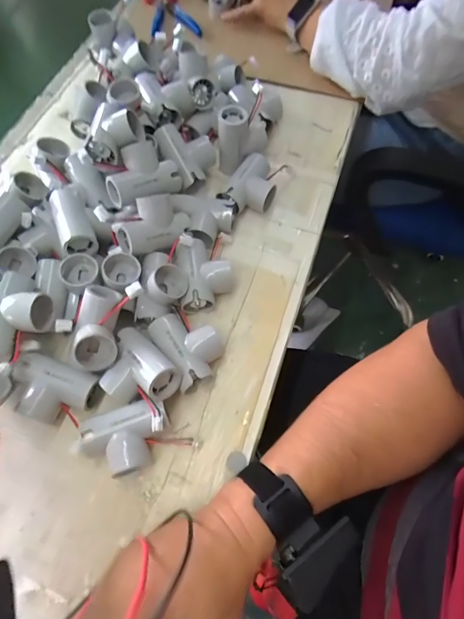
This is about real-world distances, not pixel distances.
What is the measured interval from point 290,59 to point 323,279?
0.685 metres

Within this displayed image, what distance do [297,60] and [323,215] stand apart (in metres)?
0.306

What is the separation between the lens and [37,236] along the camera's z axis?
40.6 centimetres

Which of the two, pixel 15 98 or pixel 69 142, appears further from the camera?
pixel 15 98

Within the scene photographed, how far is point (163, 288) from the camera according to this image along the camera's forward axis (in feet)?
1.220

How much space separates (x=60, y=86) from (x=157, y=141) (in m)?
0.246

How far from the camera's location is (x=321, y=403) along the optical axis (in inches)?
12.35

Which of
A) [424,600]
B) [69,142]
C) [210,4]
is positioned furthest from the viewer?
[210,4]

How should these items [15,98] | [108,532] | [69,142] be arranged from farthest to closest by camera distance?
1. [15,98]
2. [69,142]
3. [108,532]

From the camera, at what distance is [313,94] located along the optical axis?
0.533m

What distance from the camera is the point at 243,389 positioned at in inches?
14.23

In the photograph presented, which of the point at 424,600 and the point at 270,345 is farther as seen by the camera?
the point at 270,345

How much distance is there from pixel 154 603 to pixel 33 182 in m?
0.424

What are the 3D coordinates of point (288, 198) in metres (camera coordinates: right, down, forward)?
(0.069, -0.135, 0.454)

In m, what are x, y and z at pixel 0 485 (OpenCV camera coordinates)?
(-0.203, 0.154, 0.324)

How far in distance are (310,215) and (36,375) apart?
340 mm

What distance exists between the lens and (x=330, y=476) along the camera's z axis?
0.906ft

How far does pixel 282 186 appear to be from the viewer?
457 mm

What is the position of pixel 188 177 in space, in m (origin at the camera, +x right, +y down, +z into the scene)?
(-0.051, -0.153, 0.436)

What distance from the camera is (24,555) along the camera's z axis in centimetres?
29.8

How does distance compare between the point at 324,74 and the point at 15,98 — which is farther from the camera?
the point at 15,98

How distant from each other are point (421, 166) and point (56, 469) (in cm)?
64.9

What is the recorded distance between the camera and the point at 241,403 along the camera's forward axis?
354 mm
